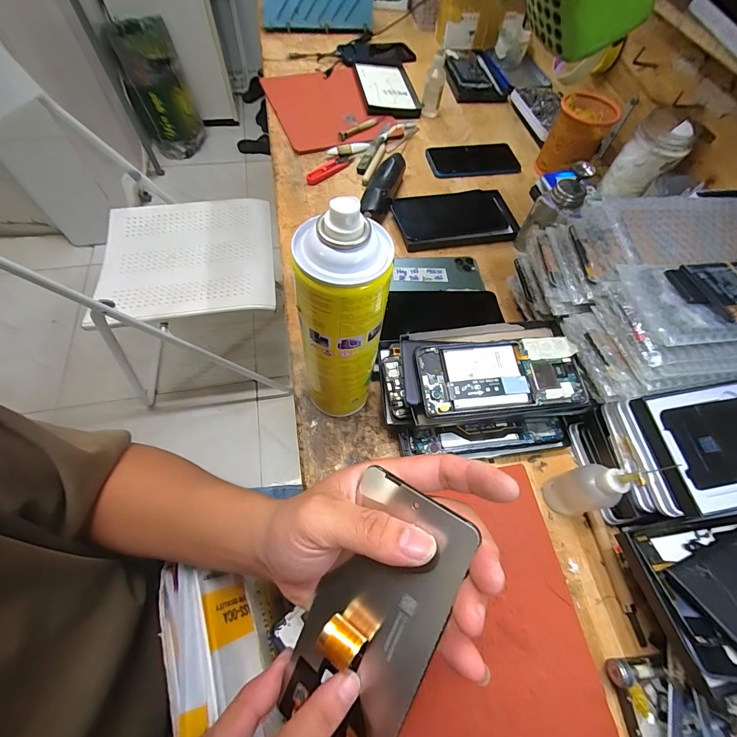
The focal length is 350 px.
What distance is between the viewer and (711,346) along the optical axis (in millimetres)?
283

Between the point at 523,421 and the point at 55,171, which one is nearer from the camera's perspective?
the point at 523,421

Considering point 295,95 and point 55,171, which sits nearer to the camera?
point 295,95

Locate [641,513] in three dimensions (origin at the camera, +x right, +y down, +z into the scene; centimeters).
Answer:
(23.7, 12.6, 30.4)

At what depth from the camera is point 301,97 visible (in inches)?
31.72

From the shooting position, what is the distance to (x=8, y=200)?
3.810ft

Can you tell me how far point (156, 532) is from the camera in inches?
11.02

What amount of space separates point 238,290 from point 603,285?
0.693 m

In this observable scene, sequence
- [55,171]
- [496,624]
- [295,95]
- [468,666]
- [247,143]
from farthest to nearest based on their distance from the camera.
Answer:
[247,143]
[55,171]
[295,95]
[496,624]
[468,666]

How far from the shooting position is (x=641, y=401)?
305 mm

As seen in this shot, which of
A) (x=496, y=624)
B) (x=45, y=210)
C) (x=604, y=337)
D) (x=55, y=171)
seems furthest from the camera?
(x=45, y=210)

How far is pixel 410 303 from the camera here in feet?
1.441

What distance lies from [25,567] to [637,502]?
46.6cm

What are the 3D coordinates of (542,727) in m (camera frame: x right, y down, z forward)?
(0.129, 0.266, 0.260)

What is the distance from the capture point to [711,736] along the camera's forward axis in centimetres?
26.0

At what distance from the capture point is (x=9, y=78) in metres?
0.652

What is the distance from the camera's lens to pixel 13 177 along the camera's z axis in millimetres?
1100

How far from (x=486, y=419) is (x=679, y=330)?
165 mm

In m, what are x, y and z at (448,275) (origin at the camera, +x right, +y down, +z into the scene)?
(0.106, -0.124, 0.469)

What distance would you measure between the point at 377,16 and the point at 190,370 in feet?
3.275

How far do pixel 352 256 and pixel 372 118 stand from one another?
0.560 m

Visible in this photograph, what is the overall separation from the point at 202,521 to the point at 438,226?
456 millimetres

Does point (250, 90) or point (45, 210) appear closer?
point (45, 210)
